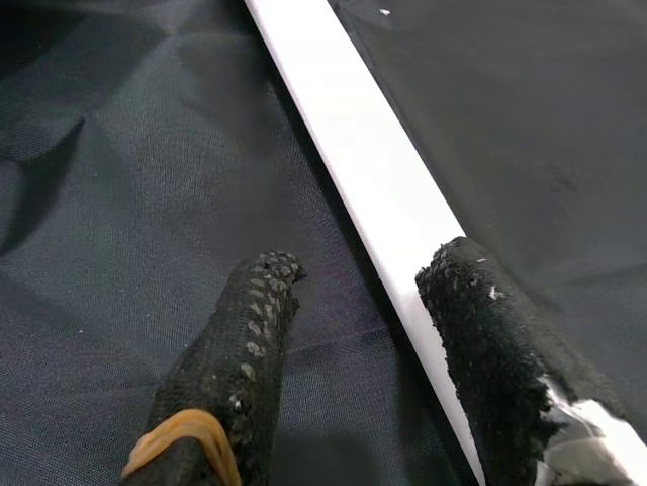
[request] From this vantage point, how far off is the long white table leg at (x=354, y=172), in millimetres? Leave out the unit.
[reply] 139
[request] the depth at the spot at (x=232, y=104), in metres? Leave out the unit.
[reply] 0.167
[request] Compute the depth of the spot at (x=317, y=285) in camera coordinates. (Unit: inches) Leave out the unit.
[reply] 5.4
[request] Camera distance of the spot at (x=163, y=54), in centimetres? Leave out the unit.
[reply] 17.2
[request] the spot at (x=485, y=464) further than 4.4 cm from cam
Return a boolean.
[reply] true
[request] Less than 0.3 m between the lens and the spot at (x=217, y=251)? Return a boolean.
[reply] true
